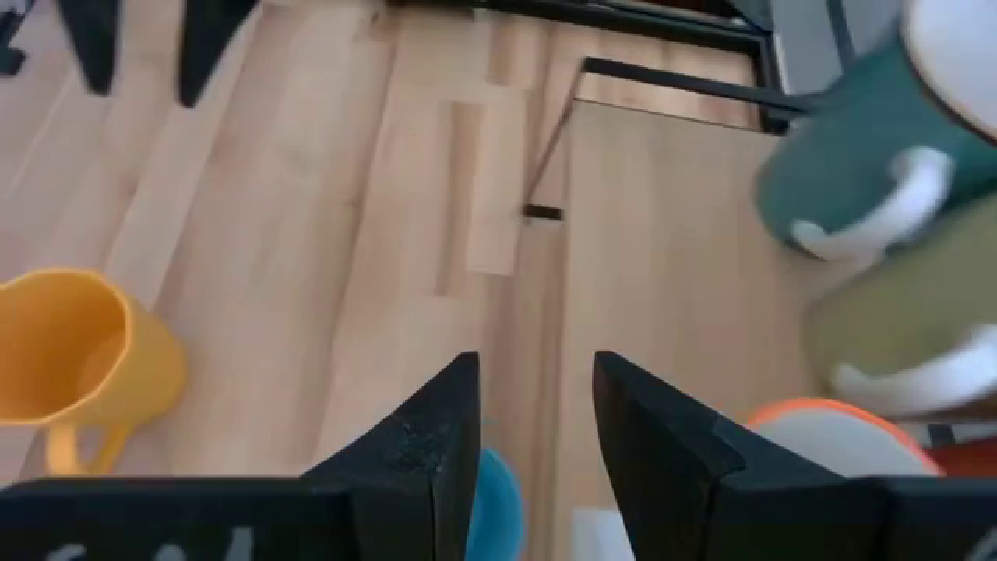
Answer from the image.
lateral and vertical fingertip move to the handle near (67, 465):
24.2 cm to the left; 13.1 cm down.
TCP vertical move in camera frame for the blue mug near (884, 162):
Up.
end effector lateral offset to the blue mug near (884, 162):
16.0 cm to the right.
the yellow mug near (91, 356) L-R distance from jaws:
29.3 cm to the left.
